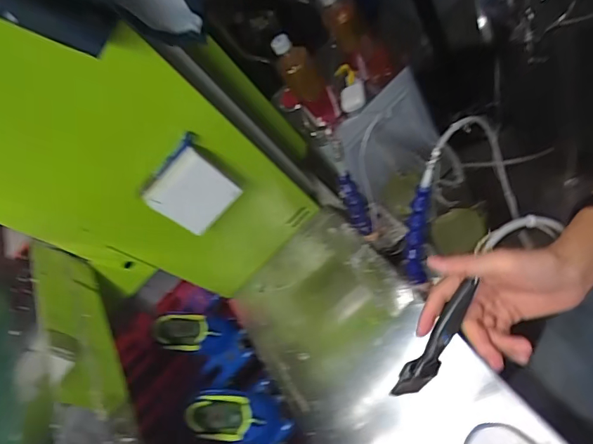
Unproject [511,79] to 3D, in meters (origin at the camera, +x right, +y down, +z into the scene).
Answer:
(0.551, -0.366, 1.097)

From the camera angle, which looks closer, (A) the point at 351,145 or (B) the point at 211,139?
(B) the point at 211,139

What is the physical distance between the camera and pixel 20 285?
18.38 inches

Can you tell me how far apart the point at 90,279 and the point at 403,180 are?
1.629 feet

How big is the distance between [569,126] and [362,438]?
107.6 centimetres

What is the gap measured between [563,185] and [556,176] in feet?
0.12

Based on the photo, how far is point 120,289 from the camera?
620mm

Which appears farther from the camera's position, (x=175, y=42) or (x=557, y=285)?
(x=175, y=42)

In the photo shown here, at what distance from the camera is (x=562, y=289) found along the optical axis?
0.37 meters

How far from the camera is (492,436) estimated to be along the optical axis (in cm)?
46.0

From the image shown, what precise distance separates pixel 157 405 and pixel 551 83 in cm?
121.1

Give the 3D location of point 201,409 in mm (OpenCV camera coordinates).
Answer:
(-138, 272, 621)

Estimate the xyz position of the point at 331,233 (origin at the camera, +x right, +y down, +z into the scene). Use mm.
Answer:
(57, 19, 707)

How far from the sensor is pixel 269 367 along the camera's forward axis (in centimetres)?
65.6

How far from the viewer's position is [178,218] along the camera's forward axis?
0.54 meters

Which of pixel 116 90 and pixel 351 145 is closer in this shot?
pixel 116 90

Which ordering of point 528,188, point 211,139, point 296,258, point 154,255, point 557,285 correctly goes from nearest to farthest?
1. point 557,285
2. point 211,139
3. point 154,255
4. point 296,258
5. point 528,188

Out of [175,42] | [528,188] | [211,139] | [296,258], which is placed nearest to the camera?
[175,42]

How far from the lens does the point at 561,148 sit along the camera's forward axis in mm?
1225

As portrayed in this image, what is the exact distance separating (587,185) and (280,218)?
101.0 centimetres

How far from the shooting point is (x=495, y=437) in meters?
0.46

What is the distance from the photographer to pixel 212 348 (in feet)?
2.46

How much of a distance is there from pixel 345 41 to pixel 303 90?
250mm
